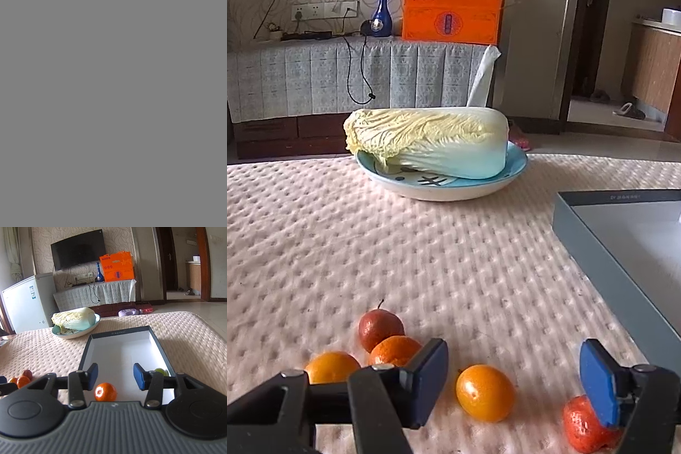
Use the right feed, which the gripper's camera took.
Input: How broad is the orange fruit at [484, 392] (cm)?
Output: Approx. 3.3 centimetres
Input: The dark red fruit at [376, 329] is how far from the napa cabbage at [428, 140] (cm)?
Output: Approx. 26.1 centimetres
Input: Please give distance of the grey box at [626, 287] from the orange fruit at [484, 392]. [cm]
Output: Approx. 13.4 centimetres
